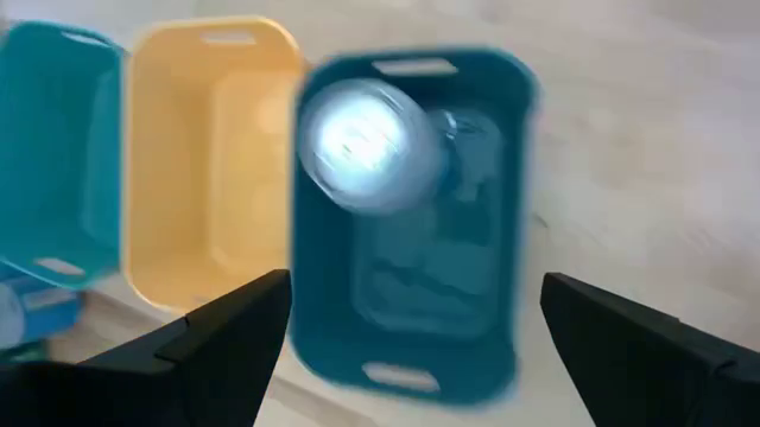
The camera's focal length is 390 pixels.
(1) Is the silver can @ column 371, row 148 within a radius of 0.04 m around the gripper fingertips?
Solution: Nope.
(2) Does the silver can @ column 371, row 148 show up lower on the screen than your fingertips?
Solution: Nope.
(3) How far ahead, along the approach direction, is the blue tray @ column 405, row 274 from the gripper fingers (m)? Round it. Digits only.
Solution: 0.17
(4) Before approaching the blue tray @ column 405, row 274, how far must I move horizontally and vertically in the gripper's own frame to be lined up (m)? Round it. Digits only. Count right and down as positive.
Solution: [0.01, 0.09]
